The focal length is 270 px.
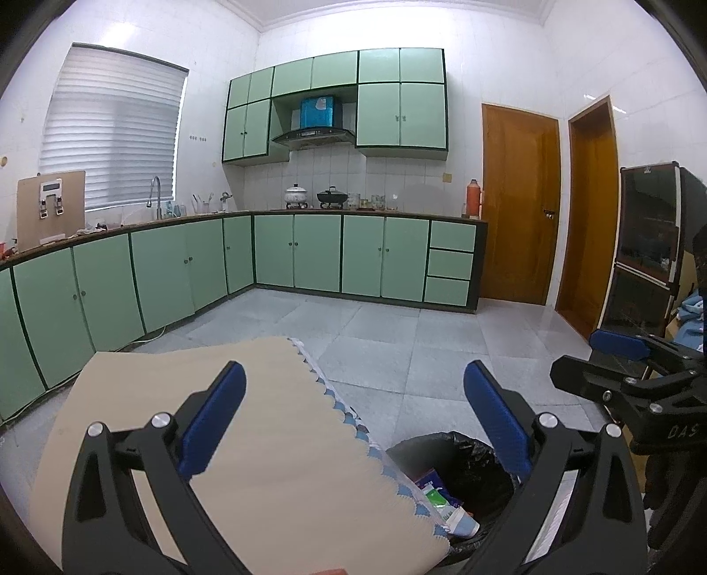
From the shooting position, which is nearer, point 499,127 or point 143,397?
point 143,397

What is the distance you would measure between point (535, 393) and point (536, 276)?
1790 mm

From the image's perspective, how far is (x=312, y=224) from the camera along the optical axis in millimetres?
2378

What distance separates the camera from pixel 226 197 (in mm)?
2700

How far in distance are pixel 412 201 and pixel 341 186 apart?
0.764 meters

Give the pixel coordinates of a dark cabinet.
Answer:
(645,248)

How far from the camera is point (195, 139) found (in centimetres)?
210.5

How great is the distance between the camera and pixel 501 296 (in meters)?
2.617

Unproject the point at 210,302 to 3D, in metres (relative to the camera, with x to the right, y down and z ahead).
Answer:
(-1.247, 0.104, 2.093)

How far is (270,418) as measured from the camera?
374 mm

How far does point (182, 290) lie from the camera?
1760mm

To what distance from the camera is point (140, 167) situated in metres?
1.587

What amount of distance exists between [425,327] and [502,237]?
139.1cm

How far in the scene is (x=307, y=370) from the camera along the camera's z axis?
0.503 meters

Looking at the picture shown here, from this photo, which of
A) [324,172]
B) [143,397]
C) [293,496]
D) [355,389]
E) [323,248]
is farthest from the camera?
[324,172]

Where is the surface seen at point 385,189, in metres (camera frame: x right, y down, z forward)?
(0.307, -1.025, 2.643)

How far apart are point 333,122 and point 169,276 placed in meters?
2.070

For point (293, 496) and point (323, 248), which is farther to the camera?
point (323, 248)
